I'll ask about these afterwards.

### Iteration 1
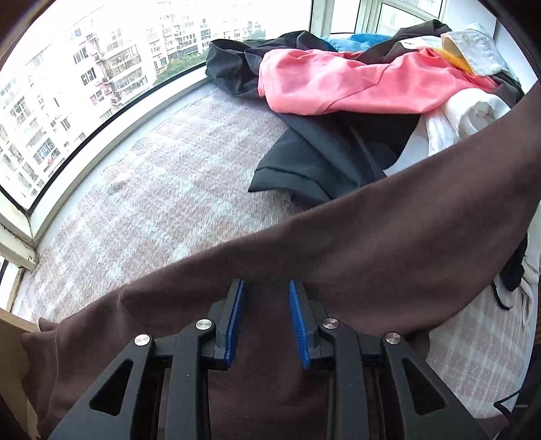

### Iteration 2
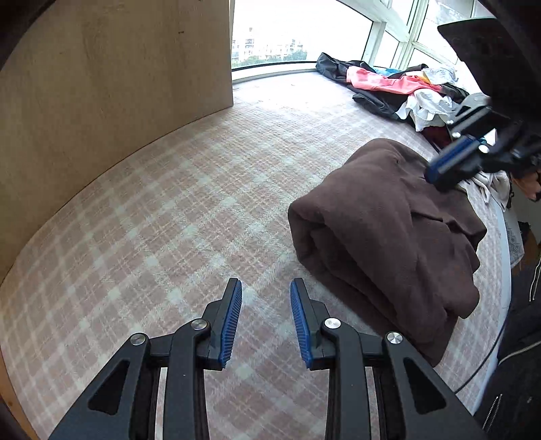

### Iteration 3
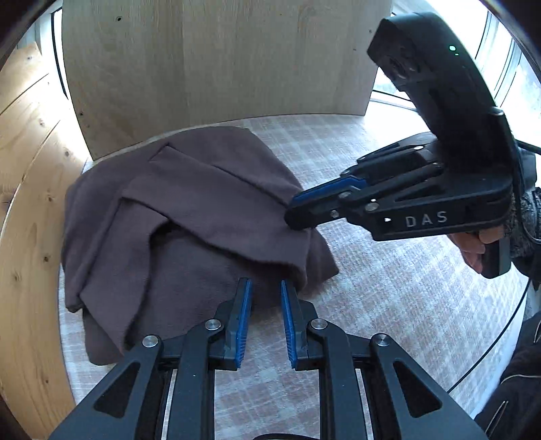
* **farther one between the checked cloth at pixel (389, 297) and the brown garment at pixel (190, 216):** The checked cloth.
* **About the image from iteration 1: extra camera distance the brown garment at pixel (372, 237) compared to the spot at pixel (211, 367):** 0.050 m.
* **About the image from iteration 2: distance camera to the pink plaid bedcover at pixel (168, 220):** 0.210 m.
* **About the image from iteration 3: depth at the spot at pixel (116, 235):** 0.124 m.
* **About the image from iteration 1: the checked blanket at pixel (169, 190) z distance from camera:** 0.175 m.
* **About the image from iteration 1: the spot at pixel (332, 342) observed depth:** 0.069 m.
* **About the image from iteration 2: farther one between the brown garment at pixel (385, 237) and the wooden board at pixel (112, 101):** The wooden board.
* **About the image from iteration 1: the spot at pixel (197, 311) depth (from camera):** 0.114 m.
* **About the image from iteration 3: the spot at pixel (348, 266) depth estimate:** 0.191 m.
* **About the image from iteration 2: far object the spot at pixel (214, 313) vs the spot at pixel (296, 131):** The spot at pixel (296, 131).
